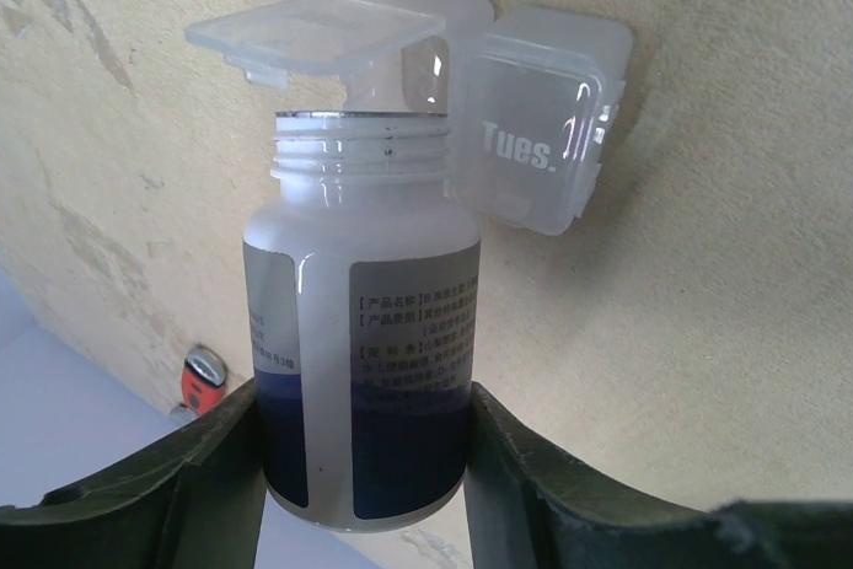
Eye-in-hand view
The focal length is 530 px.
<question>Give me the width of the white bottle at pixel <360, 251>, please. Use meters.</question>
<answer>About 0.046 meters</answer>
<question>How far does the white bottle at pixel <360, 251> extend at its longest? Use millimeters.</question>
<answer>About 84 millimeters</answer>
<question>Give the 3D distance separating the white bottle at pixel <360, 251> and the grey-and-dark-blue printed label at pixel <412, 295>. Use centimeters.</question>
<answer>About 1.3 centimeters</answer>
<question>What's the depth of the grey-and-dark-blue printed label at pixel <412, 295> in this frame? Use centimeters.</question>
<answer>About 9.9 centimeters</answer>
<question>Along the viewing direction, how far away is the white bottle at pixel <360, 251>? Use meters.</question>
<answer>About 0.095 meters</answer>
